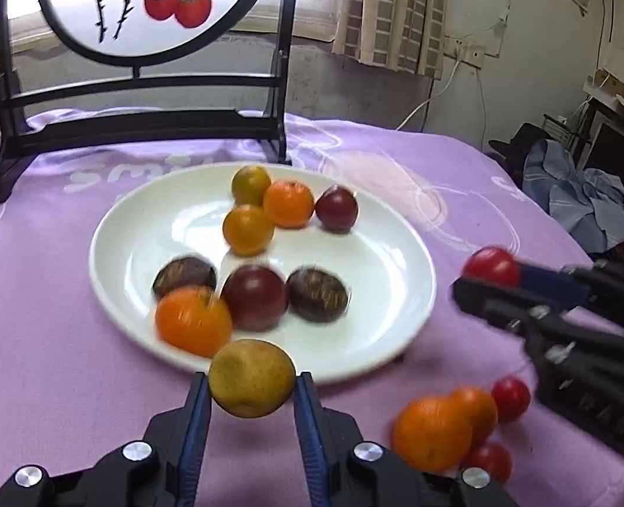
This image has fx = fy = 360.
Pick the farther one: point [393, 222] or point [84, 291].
point [393, 222]
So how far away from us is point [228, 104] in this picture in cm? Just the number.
98.5
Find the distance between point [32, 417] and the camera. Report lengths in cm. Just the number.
13.9
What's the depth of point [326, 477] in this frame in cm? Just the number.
6.7
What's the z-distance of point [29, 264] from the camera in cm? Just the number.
22.5
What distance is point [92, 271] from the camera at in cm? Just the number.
19.4
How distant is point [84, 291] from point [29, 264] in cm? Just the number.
6.7
